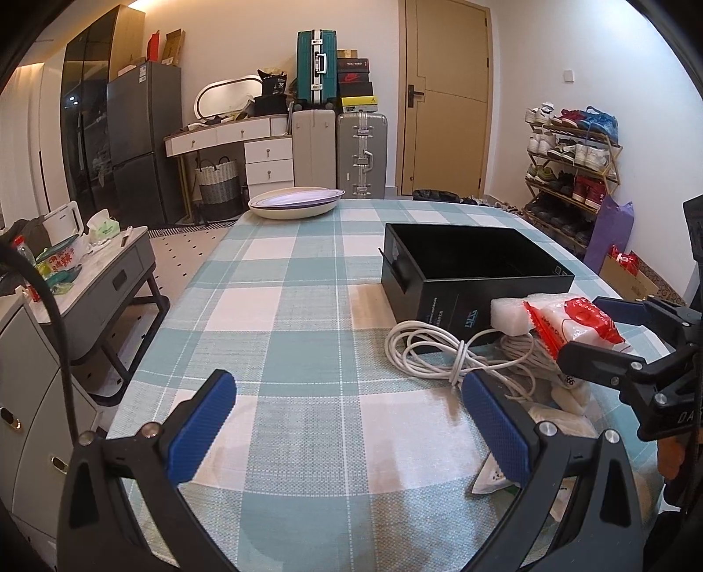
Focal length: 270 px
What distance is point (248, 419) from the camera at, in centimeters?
approx. 16.7 centimeters

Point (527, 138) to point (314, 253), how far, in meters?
approx. 2.288 meters

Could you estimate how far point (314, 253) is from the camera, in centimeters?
approx. 38.2 centimeters

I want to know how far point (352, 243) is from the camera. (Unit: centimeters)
approx. 41.4 centimeters

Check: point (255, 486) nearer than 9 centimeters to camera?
no

